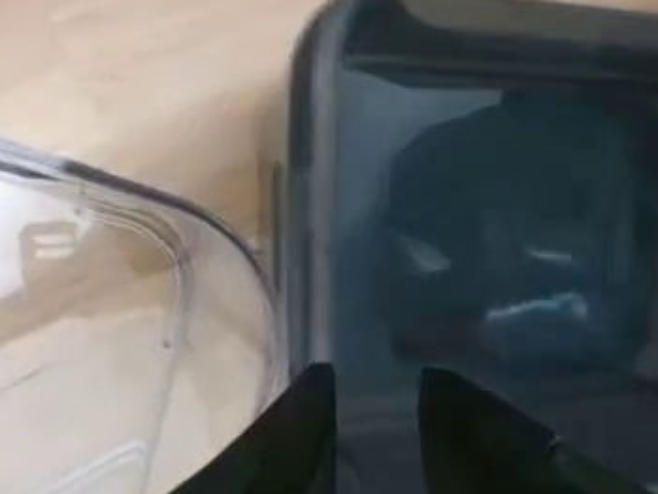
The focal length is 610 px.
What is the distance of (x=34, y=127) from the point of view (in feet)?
0.659

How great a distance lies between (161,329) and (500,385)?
5.38 inches

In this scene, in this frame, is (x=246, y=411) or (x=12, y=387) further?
(x=246, y=411)

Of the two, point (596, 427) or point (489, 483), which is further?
point (596, 427)

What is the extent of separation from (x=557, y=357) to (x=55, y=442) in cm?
20.2

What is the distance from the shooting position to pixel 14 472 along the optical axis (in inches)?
8.37

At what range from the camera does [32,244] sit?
0.673 feet

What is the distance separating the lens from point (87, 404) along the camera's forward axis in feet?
0.711

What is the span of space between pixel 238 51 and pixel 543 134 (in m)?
0.121

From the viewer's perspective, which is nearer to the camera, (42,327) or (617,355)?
(42,327)

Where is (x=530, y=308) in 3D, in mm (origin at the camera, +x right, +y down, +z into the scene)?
(85, 26, 257)

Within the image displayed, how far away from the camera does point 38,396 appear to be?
0.694 ft

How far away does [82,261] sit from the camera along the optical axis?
210mm

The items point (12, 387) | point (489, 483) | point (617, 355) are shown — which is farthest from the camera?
point (617, 355)

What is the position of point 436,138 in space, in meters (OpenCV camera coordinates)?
(0.040, -0.040, 0.230)

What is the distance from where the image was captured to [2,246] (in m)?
0.203

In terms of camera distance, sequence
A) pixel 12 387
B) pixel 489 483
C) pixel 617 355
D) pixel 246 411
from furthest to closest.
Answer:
1. pixel 617 355
2. pixel 246 411
3. pixel 12 387
4. pixel 489 483

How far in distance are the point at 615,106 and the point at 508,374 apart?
116 mm

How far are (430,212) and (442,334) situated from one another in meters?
0.049

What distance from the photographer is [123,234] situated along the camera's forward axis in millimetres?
213

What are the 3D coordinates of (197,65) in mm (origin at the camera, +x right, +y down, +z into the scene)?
(-45, -62, 213)

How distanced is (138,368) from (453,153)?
141 mm

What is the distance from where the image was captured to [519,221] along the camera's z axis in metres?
0.250
